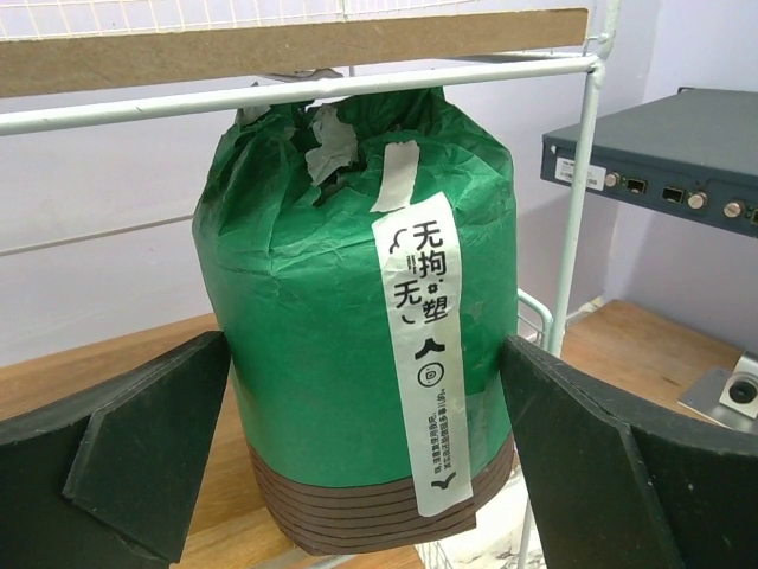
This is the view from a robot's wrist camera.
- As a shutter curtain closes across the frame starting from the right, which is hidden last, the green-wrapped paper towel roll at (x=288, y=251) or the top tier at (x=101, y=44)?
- the top tier
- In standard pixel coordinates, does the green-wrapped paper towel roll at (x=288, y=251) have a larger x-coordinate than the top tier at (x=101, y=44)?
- yes
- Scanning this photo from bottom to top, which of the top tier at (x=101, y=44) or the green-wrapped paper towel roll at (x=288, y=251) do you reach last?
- the top tier
